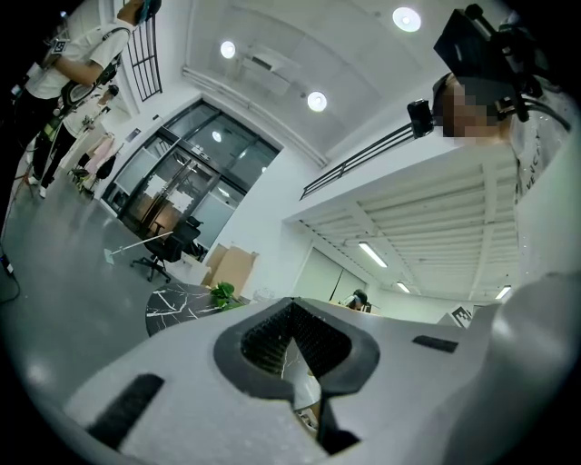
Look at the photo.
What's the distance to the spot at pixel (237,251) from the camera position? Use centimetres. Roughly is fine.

Roughly 308 cm from the viewpoint.

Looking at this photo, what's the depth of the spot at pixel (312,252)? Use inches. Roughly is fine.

Approximately 168 in.

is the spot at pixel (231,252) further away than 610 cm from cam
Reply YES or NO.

NO.

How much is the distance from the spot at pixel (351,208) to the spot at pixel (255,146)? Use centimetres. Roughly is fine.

roughly 377 cm

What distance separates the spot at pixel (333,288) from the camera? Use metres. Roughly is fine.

Maybe 4.58 m.

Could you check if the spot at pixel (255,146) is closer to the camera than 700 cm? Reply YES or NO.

YES.

